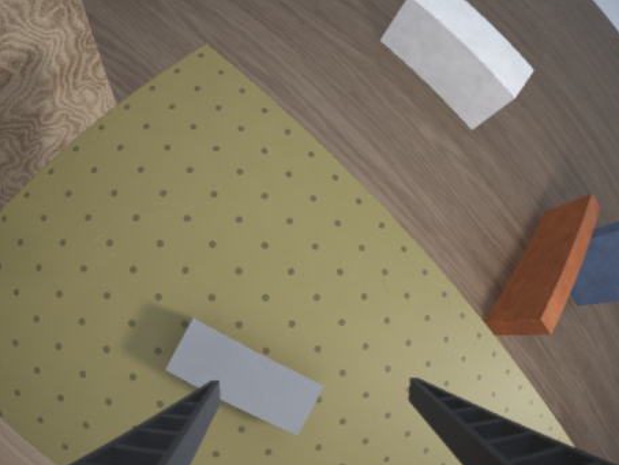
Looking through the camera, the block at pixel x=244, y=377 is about 8in away.
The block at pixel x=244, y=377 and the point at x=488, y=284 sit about 45in from each other.
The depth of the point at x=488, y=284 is 45in.
